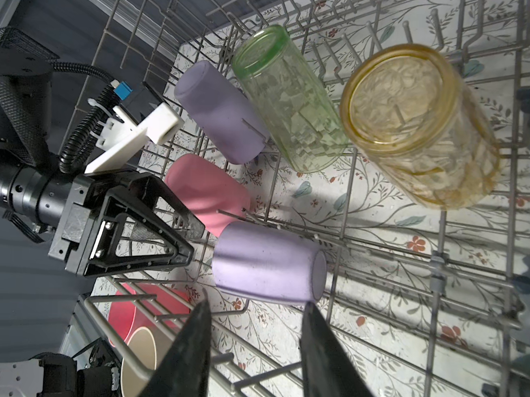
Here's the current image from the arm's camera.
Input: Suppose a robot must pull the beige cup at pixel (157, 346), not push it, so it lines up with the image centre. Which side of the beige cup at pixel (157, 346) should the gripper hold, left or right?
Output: right
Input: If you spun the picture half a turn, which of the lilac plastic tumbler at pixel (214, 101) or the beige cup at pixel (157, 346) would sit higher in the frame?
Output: the beige cup
